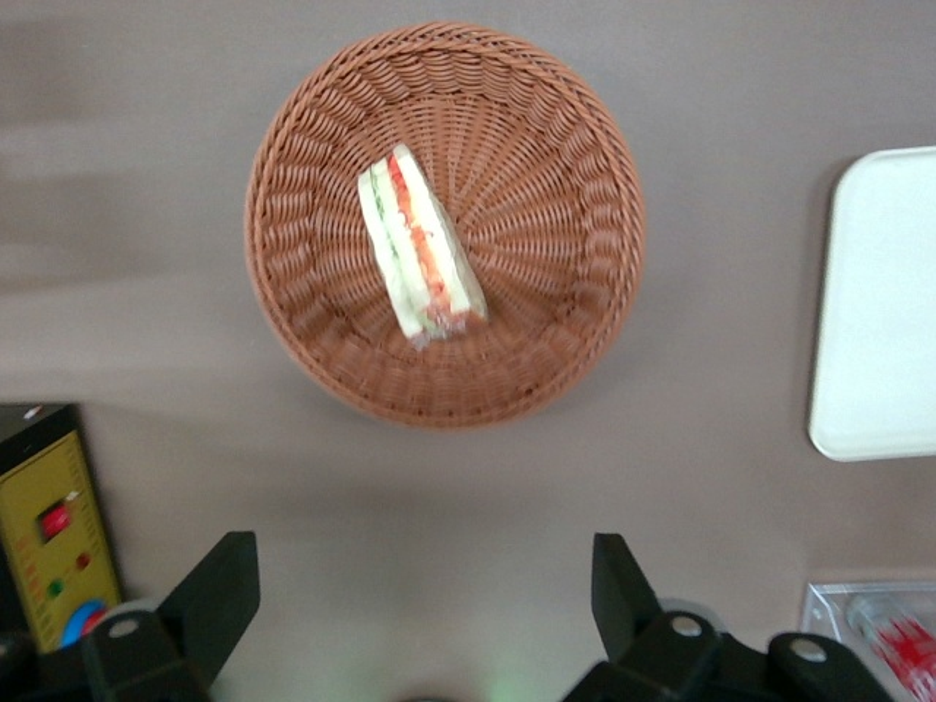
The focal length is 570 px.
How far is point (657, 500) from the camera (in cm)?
54.0
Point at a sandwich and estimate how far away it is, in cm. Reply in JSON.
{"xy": [420, 250], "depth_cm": 37.6}
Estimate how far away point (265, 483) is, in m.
0.540
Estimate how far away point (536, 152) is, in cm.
43.6
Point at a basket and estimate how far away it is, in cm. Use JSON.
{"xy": [585, 323], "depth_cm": 44.9}
